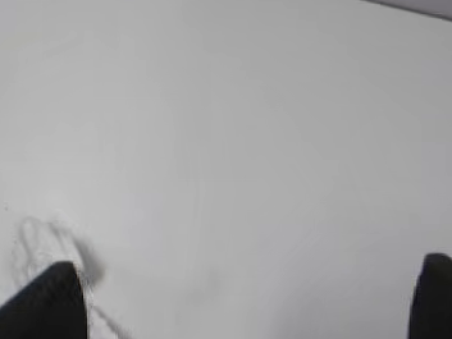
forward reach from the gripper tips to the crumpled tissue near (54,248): 8.6 in
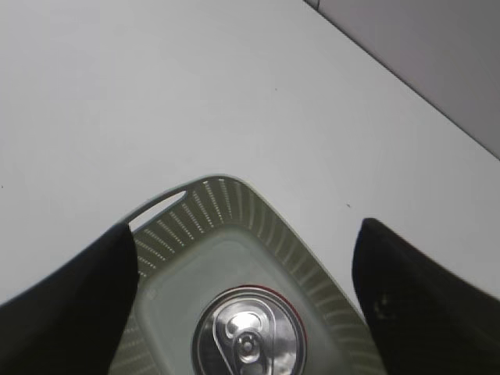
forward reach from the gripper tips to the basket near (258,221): 7.0 in
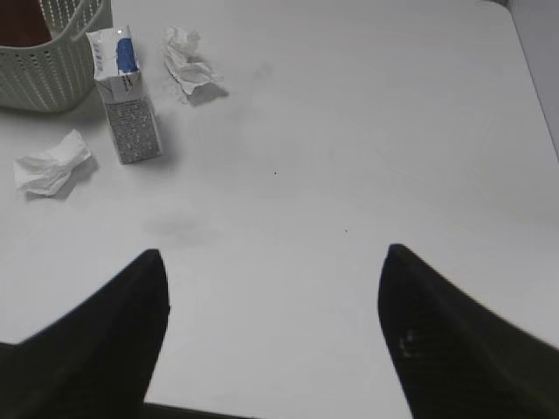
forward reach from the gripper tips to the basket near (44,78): 12.4 in
